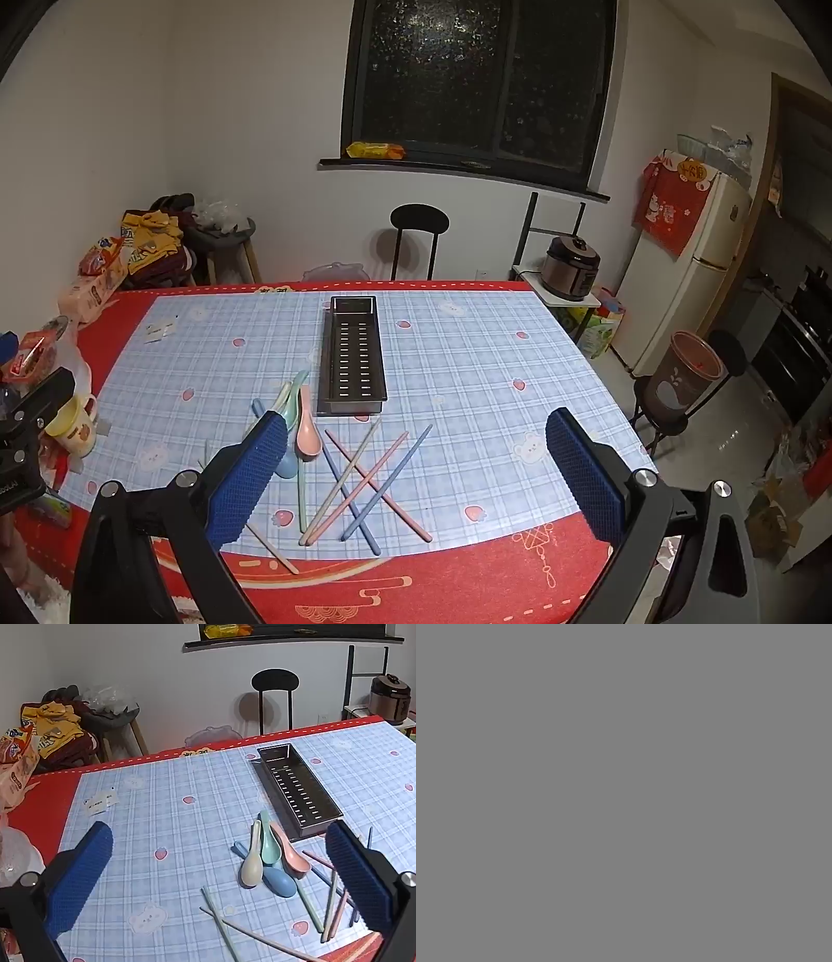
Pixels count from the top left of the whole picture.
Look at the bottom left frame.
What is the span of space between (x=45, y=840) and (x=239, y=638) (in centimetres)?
129.0

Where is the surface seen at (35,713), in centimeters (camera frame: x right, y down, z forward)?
(-74.1, -30.8, 92.6)

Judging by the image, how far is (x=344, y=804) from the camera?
55.6 centimetres

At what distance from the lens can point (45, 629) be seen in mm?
1017

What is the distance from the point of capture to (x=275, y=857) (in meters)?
0.47

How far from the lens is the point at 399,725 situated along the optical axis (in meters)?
1.34

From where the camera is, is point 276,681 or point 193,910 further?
point 276,681

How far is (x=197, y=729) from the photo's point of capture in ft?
5.11

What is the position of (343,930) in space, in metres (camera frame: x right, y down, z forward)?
(0.209, 0.231, 0.349)

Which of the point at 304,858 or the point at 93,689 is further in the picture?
the point at 93,689

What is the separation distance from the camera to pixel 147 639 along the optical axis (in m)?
1.19

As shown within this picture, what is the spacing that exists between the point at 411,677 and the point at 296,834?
2042 millimetres

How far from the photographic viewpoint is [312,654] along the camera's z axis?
1.36 meters

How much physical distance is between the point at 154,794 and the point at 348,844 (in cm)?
59.7

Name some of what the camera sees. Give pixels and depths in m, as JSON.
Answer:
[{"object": "slotted metal utensil tray", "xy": [296, 792], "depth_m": 0.606}, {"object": "tabletop", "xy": [414, 776], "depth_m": 0.576}]

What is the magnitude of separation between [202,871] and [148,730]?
118.4cm

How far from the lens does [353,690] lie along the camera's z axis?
1554mm

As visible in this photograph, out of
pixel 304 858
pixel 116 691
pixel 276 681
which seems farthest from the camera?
pixel 276 681
